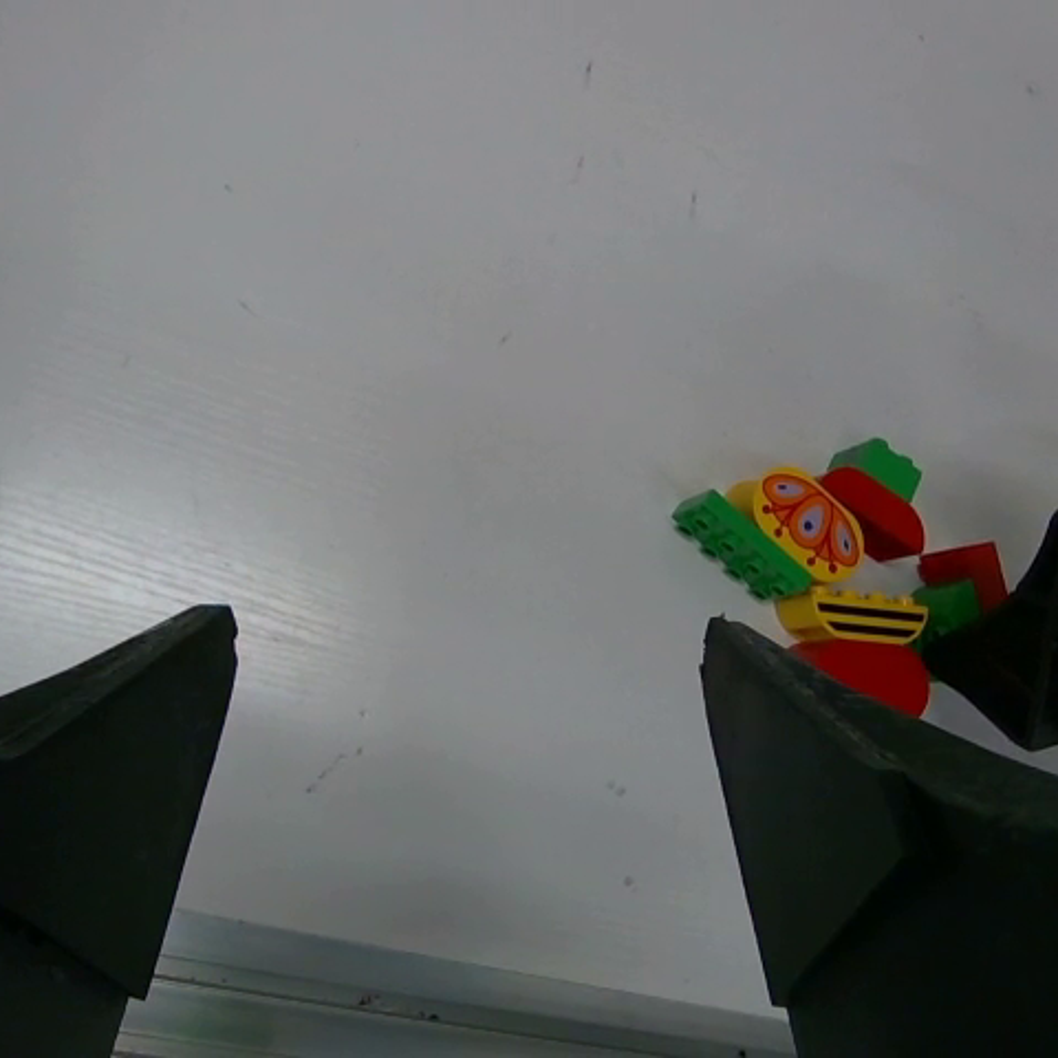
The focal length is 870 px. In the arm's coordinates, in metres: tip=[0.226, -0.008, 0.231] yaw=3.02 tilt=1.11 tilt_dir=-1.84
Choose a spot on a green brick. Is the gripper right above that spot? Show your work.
Green brick: at (726, 534)
Where the gripper would land: (337, 680)
Error right in the image: about 0.167 m
Error up in the image: about 0.067 m
Image right, in the arm's axes = (cos(yaw), sin(yaw)) = (cos(3.02), sin(3.02)) = (-0.993, 0.121)
Image up, in the arm's axes = (-sin(yaw), cos(yaw)) = (-0.121, -0.993)
Move = error right * image right + error up * image up = 0.167 * (-0.993, 0.121) + 0.067 * (-0.121, -0.993) = (-0.174, -0.046) m
Goal = tip + move = (0.226, -0.008) + (-0.174, -0.046) = (0.052, -0.054) m
Distance to move = sqrt((-0.174)^2 + (-0.046)^2) = 0.180 m
Lined up (within 0.02 m)? 0.180 >= 0.02, so no
